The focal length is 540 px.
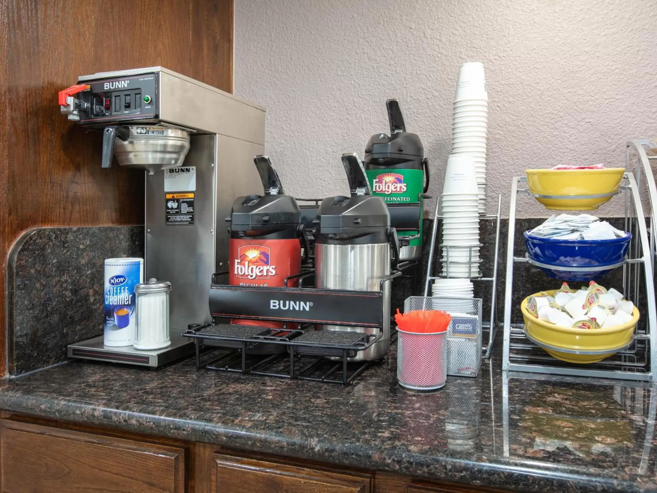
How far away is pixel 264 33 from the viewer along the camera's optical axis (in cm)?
186

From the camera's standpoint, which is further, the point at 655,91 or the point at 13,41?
the point at 655,91

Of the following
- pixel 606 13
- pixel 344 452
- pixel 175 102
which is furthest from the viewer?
pixel 606 13

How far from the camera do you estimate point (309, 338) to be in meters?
1.12

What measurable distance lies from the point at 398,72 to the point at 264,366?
1.01 meters

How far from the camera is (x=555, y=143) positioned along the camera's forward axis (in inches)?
60.9

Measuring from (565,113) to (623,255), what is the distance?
0.54 metres

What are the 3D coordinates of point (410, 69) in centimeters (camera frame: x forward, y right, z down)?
(168, 25, -55)

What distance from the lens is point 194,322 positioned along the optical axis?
1.42m

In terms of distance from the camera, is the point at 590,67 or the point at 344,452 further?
the point at 590,67

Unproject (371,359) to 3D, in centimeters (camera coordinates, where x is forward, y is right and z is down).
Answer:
(120, 10, 25)

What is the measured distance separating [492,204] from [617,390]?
0.68m

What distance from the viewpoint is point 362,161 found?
5.76 ft

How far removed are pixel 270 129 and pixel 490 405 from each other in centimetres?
122

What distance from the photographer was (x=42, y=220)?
1204 millimetres

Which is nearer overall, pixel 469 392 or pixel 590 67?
pixel 469 392

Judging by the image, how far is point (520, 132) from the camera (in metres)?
1.58

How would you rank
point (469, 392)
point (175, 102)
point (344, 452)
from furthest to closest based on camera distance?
point (175, 102) > point (469, 392) > point (344, 452)

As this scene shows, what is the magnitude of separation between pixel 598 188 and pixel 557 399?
1.62 feet

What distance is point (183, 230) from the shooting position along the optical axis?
143cm

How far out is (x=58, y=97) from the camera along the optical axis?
1.21 metres

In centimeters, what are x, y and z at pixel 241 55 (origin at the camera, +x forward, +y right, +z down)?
(190, -31, -67)

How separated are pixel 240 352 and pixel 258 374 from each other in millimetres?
201
